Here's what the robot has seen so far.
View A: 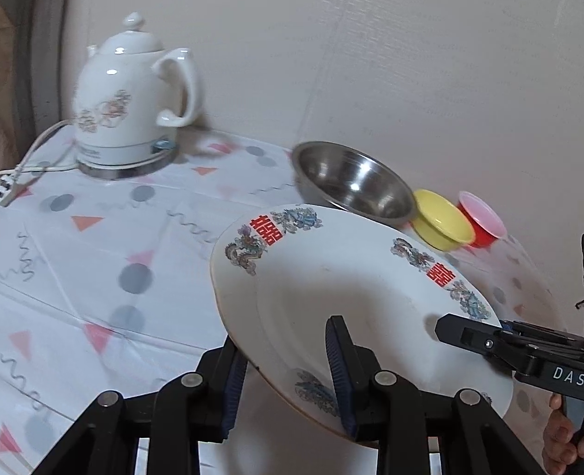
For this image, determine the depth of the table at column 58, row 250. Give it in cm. 20.0
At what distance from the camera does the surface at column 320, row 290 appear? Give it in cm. 17.9
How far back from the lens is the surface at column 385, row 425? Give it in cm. 6.1
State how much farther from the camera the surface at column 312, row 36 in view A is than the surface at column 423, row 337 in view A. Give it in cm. 17.1
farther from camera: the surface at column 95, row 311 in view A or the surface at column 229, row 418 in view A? surface at column 95, row 311 in view A
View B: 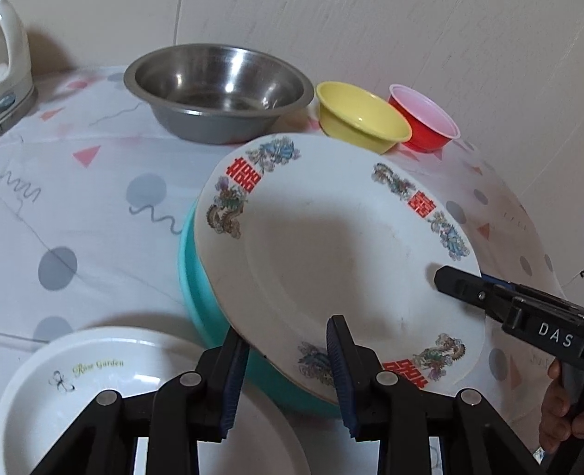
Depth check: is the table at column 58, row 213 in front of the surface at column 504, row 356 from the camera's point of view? yes
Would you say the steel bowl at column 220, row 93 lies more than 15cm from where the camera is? yes
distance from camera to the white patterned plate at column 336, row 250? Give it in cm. 19.4
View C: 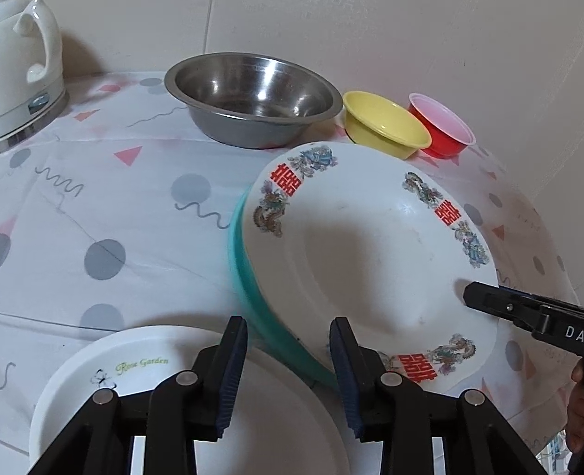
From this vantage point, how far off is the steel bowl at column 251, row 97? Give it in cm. 29.9
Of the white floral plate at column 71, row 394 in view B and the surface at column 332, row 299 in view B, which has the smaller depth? white floral plate at column 71, row 394 in view B
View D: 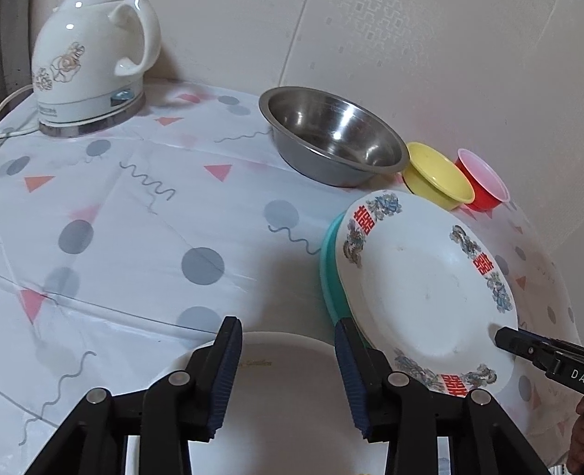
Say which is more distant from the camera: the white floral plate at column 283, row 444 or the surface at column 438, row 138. surface at column 438, row 138
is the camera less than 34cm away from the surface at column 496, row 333 yes
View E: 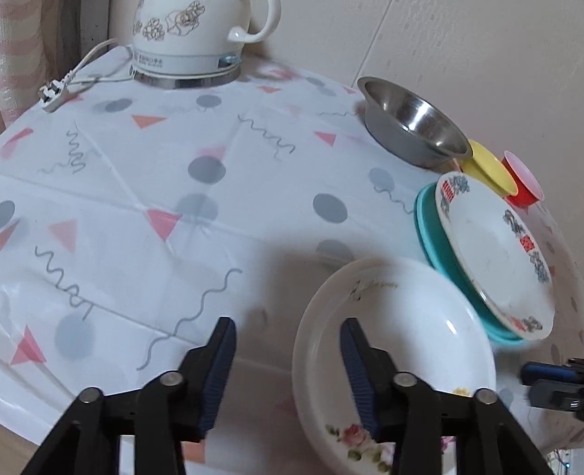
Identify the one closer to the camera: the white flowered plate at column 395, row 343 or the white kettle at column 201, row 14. white flowered plate
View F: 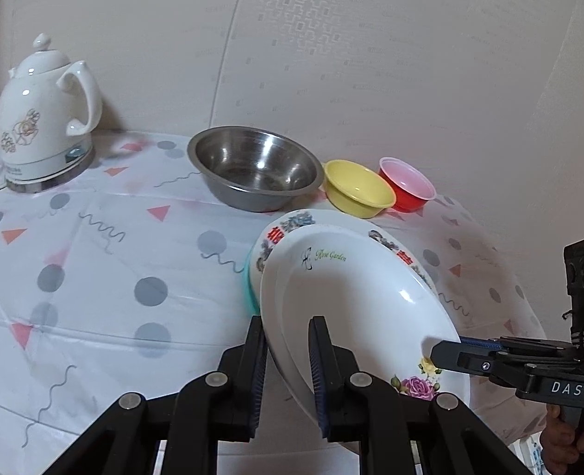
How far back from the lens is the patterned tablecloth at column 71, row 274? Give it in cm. 20.3
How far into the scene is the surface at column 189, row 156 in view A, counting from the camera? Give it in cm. 36.5
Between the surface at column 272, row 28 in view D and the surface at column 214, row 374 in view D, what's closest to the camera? surface at column 214, row 374 in view D
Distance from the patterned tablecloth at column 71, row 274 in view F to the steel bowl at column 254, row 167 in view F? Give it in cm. 28.1
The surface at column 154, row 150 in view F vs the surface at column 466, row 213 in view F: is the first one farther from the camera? no
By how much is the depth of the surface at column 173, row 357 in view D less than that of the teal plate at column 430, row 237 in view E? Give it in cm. 7.9
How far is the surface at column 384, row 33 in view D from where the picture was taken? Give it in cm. 32.1
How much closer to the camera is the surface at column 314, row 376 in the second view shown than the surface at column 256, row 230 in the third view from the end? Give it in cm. 11.7
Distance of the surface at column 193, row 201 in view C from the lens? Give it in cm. 20.0
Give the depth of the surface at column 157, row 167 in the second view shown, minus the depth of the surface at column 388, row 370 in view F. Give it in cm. 3.8
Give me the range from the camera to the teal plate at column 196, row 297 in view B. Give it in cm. 14.3
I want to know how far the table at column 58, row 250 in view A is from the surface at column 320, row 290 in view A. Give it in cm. 24.0
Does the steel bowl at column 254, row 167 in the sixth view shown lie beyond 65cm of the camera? no
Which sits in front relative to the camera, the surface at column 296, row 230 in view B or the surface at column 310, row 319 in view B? surface at column 310, row 319 in view B
